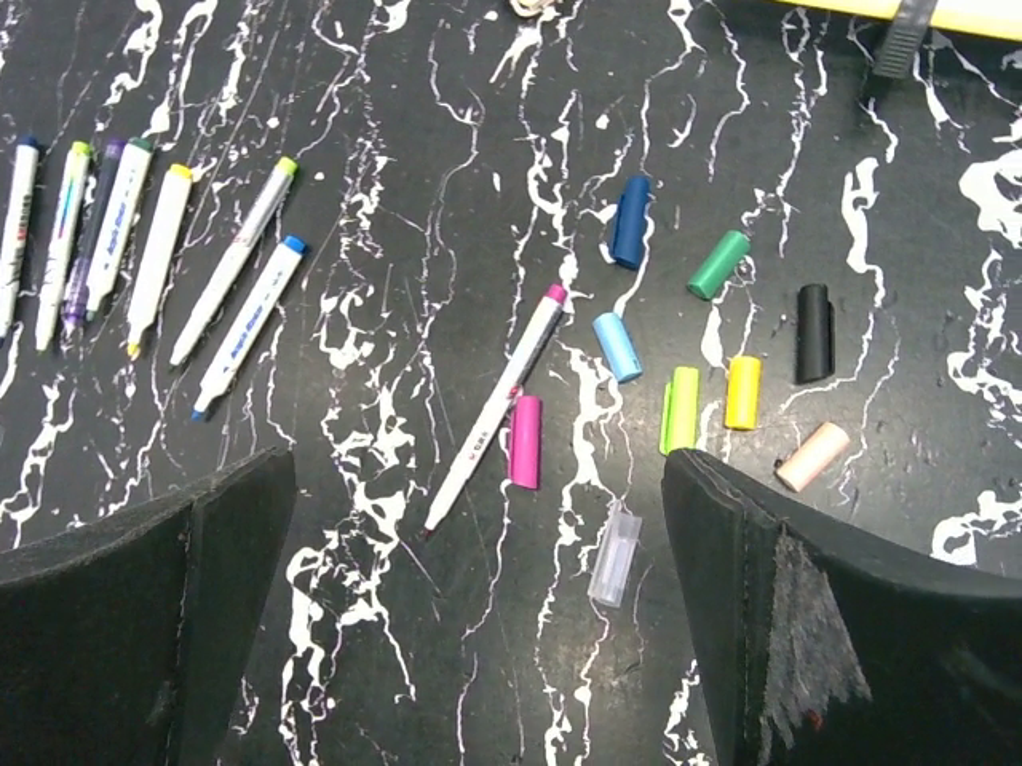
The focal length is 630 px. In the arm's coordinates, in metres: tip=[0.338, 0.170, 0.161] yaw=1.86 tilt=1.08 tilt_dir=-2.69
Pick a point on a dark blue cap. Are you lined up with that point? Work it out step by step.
Dark blue cap: at (629, 227)
Spot straight below the gripper: (578, 480)
Offset right in the picture ≈ 0.029 m
Offset up in the picture ≈ 0.114 m
Picture right, in the arm's axes = (cos(yaw), sin(yaw)) = (cos(1.86), sin(1.86)) = (-0.285, 0.958)
Picture up, in the arm's axes = (-sin(yaw), cos(yaw)) = (-0.958, -0.285)
Move = offset right * picture right + offset up * picture up = 0.029 * (-0.285, 0.958) + 0.114 * (-0.958, -0.285) = (-0.117, -0.005) m
Target = tip + move = (0.338, 0.170) + (-0.117, -0.005) = (0.221, 0.165) m
Distance to move = sqrt((-0.117)^2 + (-0.005)^2) = 0.117 m
Lined up (within 0.02 m)? 0.117 >= 0.02, so no
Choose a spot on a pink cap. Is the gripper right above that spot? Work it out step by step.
Pink cap: at (522, 446)
Spot straight below the gripper: (578, 480)
Offset right in the picture ≈ -0.024 m
Offset up in the picture ≈ 0.015 m
Picture right, in the arm's axes = (cos(yaw), sin(yaw)) = (cos(1.86), sin(1.86)) = (-0.285, 0.958)
Picture up, in the arm's axes = (-sin(yaw), cos(yaw)) = (-0.958, -0.285)
Move = offset right * picture right + offset up * picture up = -0.024 * (-0.285, 0.958) + 0.015 * (-0.958, -0.285) = (-0.008, -0.027) m
Target = tip + move = (0.338, 0.170) + (-0.008, -0.027) = (0.330, 0.143) m
Distance to move = sqrt((-0.008)^2 + (-0.027)^2) = 0.028 m
Lined up (within 0.02 m)? 0.028 >= 0.02, so no
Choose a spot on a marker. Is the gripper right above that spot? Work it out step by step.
Marker: at (285, 259)
Spot straight below the gripper: (578, 480)
Offset right in the picture ≈ -0.151 m
Offset up in the picture ≈ 0.116 m
Picture right, in the arm's axes = (cos(yaw), sin(yaw)) = (cos(1.86), sin(1.86)) = (-0.285, 0.958)
Picture up, in the arm's axes = (-sin(yaw), cos(yaw)) = (-0.958, -0.285)
Move = offset right * picture right + offset up * picture up = -0.151 * (-0.285, 0.958) + 0.116 * (-0.958, -0.285) = (-0.068, -0.178) m
Target = tip + move = (0.338, 0.170) + (-0.068, -0.178) = (0.270, -0.008) m
Distance to move = sqrt((-0.068)^2 + (-0.178)^2) = 0.191 m
Lined up (within 0.02 m)? 0.191 >= 0.02, so no
